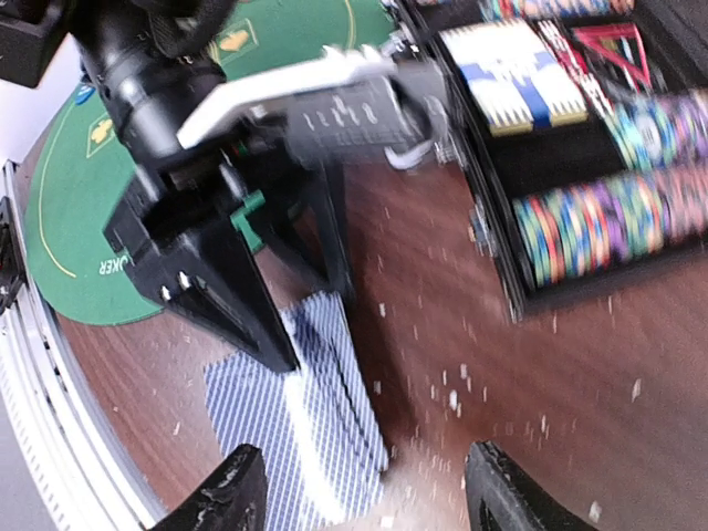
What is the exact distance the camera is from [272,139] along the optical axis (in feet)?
0.495

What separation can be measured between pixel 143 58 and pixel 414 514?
9.91 inches

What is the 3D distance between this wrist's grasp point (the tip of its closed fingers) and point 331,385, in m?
0.083

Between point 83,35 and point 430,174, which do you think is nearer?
point 83,35

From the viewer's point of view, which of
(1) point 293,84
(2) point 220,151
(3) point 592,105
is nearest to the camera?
(1) point 293,84

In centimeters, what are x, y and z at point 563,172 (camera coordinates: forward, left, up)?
(19.4, -12.0, 5.3)

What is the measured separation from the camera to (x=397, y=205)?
22.0cm

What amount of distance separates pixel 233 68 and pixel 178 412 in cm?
29.0

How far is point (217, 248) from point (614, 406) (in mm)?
201

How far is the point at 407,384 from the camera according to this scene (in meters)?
0.187

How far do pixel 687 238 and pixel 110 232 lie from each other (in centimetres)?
27.3

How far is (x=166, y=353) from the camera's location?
229mm

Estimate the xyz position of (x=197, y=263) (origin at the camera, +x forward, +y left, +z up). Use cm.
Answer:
(12.1, 5.5, 0.0)

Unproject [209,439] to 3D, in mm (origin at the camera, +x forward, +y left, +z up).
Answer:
(203, 92, -109)

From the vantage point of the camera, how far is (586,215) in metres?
0.146

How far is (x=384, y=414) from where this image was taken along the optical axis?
185 millimetres

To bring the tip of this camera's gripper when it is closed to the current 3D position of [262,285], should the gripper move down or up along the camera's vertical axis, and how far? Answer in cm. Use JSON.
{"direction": "up", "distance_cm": 4.6}

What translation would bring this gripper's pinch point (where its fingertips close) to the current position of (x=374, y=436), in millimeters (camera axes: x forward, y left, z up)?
(71, -6, -26)

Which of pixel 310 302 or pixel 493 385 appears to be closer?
pixel 493 385

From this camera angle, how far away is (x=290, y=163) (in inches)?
6.19

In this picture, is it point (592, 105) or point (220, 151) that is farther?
point (592, 105)

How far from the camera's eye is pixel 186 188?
0.406 feet

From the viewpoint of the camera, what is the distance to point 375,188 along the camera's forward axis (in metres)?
0.227

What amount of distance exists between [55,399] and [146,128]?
281 mm

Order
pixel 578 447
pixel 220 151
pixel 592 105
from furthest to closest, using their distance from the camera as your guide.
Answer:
pixel 592 105 → pixel 578 447 → pixel 220 151

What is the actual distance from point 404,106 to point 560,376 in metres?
0.154

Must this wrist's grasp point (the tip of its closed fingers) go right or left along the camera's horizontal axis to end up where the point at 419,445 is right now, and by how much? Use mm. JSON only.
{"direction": "right", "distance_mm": 29}
